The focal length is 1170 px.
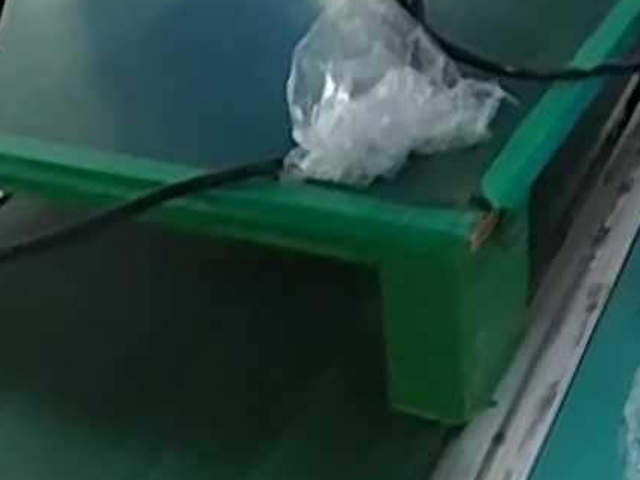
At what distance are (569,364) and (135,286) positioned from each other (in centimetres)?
27.0

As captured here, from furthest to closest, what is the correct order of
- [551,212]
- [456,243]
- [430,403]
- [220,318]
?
[551,212] > [220,318] > [430,403] > [456,243]

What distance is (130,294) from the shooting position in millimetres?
734

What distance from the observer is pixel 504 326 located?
23.17 inches

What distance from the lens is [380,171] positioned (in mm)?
571

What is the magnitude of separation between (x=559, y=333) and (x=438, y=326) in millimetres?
141

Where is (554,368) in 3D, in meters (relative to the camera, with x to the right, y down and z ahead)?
(0.129, 0.071, 0.641)

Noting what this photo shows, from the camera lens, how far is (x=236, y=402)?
759mm

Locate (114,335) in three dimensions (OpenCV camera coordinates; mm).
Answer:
(-133, 62, 763)

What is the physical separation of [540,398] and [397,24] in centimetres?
21.1

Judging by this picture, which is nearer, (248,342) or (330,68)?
(330,68)

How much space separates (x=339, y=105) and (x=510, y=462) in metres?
0.19

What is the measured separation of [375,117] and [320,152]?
3.7 cm

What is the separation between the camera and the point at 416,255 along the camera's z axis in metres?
0.54

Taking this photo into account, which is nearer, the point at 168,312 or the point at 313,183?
the point at 313,183

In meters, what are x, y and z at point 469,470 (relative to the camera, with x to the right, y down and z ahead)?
(0.073, 0.112, 0.570)

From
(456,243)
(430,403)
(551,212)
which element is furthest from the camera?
(551,212)

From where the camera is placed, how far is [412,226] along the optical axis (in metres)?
0.53

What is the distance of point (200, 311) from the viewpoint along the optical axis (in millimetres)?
719

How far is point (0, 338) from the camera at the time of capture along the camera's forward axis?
800 mm

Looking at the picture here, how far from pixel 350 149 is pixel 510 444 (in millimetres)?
173

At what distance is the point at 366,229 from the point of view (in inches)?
21.18

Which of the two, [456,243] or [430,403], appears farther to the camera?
[430,403]
